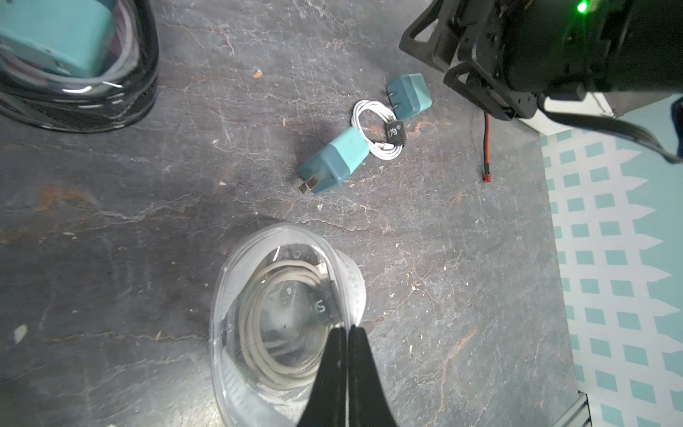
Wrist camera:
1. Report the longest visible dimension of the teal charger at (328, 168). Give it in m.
Approximately 0.064 m.
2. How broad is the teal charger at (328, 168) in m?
Approximately 0.026 m.
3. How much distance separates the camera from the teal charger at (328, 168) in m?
Approximately 0.170 m.
